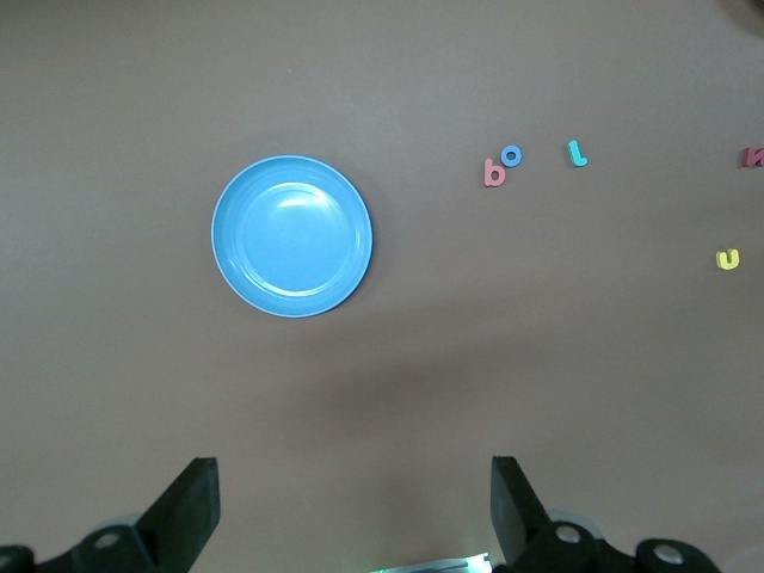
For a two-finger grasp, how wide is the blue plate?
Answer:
0.199 m
